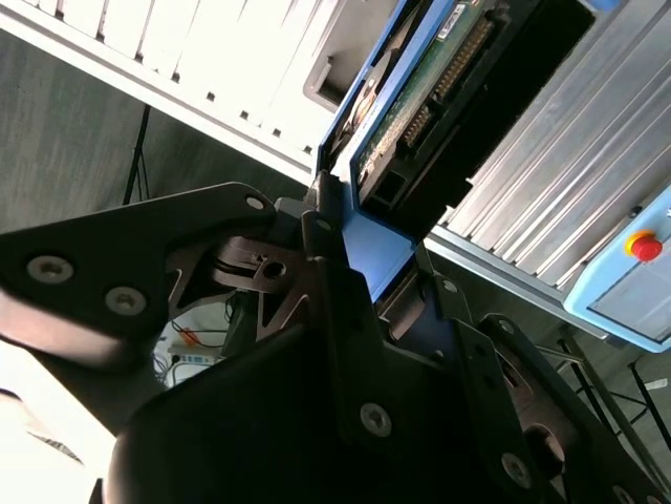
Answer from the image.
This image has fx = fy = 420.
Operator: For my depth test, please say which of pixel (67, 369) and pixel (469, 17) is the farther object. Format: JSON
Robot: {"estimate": "pixel (469, 17)"}
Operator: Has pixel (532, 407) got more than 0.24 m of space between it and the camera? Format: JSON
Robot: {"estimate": false}
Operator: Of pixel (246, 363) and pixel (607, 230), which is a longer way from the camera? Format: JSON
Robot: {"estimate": "pixel (607, 230)"}
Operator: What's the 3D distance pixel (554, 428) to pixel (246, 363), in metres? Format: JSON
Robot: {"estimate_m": 0.079}
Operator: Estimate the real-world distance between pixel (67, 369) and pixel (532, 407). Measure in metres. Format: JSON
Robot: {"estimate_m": 0.104}
